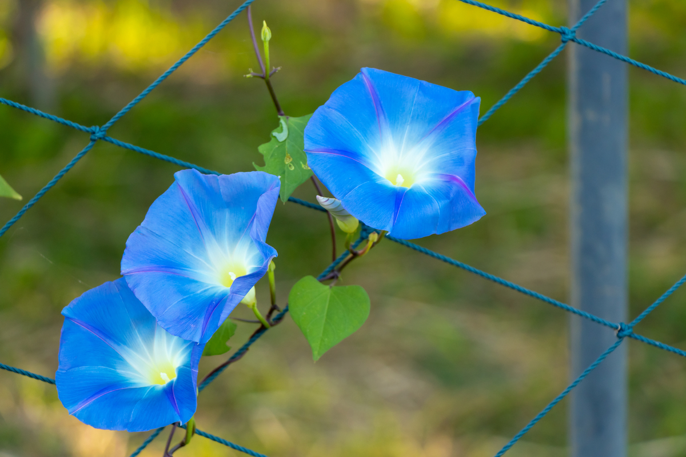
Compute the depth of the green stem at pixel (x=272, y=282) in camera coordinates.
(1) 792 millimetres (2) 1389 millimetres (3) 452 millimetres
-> (3)
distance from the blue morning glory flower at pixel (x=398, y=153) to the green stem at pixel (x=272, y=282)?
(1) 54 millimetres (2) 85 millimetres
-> (2)
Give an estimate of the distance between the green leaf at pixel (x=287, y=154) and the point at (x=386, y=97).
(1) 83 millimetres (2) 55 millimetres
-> (2)
